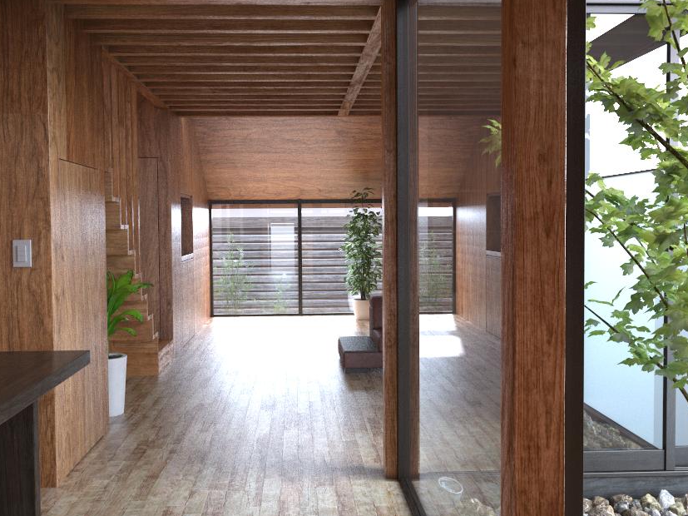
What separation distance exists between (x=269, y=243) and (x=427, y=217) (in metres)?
7.09

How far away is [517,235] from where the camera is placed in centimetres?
144

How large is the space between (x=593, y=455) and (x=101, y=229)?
9.69 feet

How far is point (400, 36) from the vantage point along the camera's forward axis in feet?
11.3

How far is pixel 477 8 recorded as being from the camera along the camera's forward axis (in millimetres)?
2052

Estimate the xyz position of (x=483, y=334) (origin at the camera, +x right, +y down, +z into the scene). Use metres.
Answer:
(0.38, 0.21, 2.02)

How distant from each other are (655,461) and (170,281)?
4.47 meters

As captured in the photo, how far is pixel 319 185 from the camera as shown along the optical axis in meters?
9.53

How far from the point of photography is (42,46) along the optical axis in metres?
3.36

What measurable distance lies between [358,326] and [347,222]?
1.69m

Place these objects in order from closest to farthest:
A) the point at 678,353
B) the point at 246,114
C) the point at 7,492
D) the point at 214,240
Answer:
the point at 678,353, the point at 7,492, the point at 246,114, the point at 214,240

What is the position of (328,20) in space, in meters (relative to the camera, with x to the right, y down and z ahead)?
(-0.09, -1.30, 4.04)

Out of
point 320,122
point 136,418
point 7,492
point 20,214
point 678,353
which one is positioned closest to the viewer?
point 678,353

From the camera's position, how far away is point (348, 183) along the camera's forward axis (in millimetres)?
9529

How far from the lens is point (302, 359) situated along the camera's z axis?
6684 millimetres

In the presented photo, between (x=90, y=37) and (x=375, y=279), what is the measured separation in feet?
18.6

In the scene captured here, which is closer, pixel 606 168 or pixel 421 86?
pixel 421 86

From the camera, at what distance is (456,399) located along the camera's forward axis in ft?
7.80

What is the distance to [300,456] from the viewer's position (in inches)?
154

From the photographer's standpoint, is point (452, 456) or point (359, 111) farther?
point (359, 111)

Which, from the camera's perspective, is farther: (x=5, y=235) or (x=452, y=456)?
(x=5, y=235)

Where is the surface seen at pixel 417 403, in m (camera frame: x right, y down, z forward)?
(0.31, 0.62, 3.15)

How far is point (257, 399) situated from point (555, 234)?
403 cm
